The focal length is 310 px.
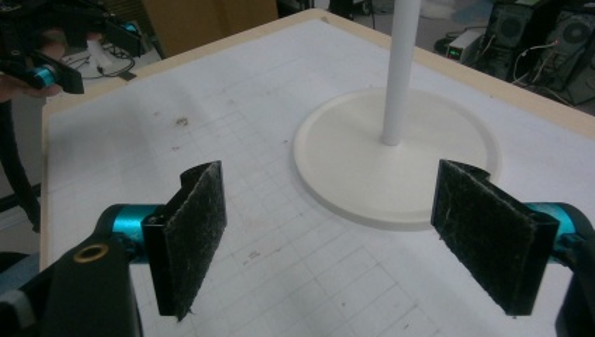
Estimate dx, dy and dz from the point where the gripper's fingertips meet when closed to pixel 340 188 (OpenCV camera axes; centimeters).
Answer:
(3.1, 1.3, 17.3)

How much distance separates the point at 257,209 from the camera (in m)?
0.292

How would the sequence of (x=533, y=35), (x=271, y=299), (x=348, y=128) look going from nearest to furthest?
(x=271, y=299) < (x=348, y=128) < (x=533, y=35)

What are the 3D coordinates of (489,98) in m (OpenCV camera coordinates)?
(0.234, -0.084, 0.371)

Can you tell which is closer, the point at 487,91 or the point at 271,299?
the point at 271,299

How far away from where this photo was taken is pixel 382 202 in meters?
0.267

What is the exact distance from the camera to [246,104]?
423 millimetres

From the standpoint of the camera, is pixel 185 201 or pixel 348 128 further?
pixel 348 128

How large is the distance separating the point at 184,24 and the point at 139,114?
1.514 m

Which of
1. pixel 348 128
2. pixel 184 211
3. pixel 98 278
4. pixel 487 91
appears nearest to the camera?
pixel 98 278

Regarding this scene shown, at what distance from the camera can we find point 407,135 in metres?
0.326

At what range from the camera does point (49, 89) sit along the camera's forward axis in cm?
29.3

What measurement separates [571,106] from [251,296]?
5.312 feet

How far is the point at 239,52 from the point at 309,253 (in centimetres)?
42.1

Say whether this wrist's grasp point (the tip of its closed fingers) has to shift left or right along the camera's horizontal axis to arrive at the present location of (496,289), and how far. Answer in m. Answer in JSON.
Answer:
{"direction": "right", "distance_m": 0.040}

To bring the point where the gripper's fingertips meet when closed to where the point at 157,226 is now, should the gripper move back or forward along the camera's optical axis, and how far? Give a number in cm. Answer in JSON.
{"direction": "back", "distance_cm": 4.7}

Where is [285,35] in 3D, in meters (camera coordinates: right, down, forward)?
(-0.023, -0.250, 0.577)

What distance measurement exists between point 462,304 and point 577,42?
5.184ft

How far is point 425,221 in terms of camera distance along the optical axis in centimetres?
24.9

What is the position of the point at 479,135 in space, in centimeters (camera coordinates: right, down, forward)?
(18.7, -3.3, 31.3)

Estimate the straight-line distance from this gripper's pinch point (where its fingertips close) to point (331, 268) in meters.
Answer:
0.150

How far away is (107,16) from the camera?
0.298 m

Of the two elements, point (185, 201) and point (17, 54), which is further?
point (17, 54)

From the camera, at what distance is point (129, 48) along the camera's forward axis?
0.315 m

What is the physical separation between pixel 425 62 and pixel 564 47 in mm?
1290

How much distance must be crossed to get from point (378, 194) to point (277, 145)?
0.135m

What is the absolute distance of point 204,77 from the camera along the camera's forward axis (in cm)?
49.6
